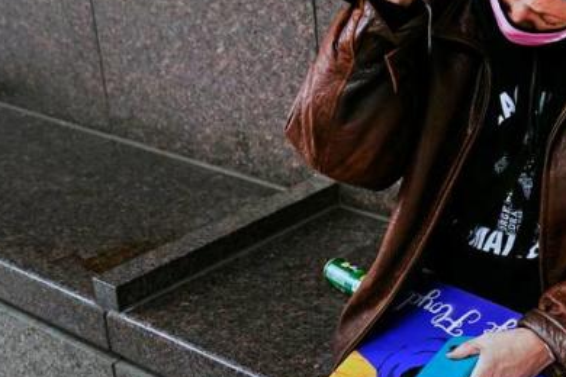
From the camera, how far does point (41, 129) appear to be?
4946 millimetres

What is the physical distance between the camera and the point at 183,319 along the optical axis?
306 cm

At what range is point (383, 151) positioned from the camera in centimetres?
237

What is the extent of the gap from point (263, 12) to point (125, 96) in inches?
39.3

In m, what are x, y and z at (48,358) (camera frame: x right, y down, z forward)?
(-0.74, 0.55, 3.48)

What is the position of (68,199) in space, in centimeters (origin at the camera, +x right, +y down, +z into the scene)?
(-79, 5, 409)

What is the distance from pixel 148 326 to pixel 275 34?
126 cm

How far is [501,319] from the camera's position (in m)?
2.38

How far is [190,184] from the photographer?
4136mm

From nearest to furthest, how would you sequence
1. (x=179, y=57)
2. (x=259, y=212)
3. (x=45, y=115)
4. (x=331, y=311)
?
(x=331, y=311)
(x=259, y=212)
(x=179, y=57)
(x=45, y=115)

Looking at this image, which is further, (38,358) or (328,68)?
(38,358)

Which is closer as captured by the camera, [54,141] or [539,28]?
[539,28]

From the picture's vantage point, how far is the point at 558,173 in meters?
2.19

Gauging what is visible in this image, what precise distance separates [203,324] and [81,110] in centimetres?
212

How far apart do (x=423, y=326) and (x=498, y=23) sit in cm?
74

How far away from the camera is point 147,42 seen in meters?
4.37

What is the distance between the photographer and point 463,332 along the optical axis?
2.38 meters

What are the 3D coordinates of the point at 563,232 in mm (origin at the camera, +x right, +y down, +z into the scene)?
(614, 95, 2239)

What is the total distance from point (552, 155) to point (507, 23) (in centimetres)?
30

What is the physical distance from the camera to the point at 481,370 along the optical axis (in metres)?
2.10

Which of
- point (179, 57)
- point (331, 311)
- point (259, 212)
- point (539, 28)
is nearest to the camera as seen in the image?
point (539, 28)

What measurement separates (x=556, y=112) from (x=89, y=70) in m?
2.89
